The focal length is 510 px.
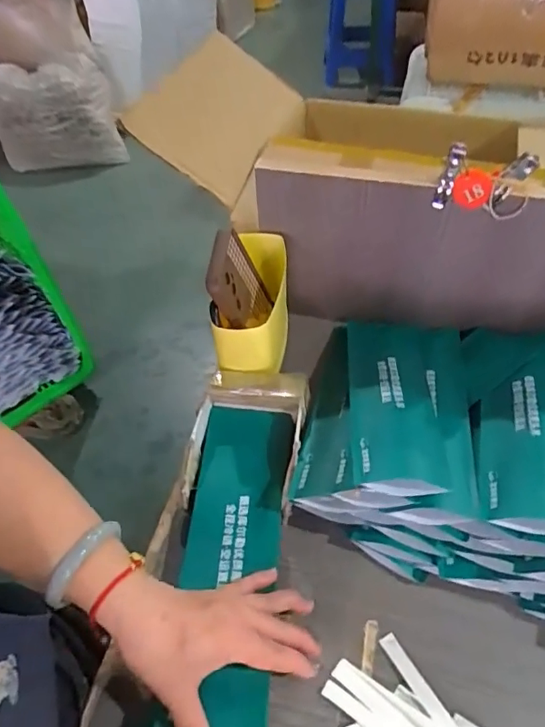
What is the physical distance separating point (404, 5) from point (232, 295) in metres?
2.447

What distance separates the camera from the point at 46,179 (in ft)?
7.448

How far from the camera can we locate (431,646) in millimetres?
415

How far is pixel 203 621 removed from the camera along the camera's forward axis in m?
0.360

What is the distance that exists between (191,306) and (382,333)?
3.731 ft

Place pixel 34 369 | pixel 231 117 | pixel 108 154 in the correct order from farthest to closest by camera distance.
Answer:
pixel 108 154, pixel 34 369, pixel 231 117

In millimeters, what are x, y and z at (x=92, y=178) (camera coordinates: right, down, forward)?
(-713, -734, 2041)

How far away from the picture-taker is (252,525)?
46.2 centimetres

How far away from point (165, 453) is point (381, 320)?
795 millimetres

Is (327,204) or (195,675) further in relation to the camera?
(327,204)

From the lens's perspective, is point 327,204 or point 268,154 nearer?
point 327,204

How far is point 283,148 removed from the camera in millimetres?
718

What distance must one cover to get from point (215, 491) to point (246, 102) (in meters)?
0.766

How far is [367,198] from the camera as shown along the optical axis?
0.518 meters

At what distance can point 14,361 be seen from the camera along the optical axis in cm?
129.0

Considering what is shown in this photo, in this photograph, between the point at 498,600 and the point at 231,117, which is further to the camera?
the point at 231,117

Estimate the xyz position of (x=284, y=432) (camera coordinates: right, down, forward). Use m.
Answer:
(0.012, 0.071, 0.524)

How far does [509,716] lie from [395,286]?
41.3 centimetres

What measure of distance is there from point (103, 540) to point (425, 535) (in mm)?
252

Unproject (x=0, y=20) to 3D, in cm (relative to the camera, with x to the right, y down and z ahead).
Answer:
(-113.5, -142.8, 214.7)

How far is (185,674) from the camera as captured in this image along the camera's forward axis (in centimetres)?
34.8

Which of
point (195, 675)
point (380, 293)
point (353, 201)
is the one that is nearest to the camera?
point (195, 675)

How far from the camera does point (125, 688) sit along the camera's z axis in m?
0.409
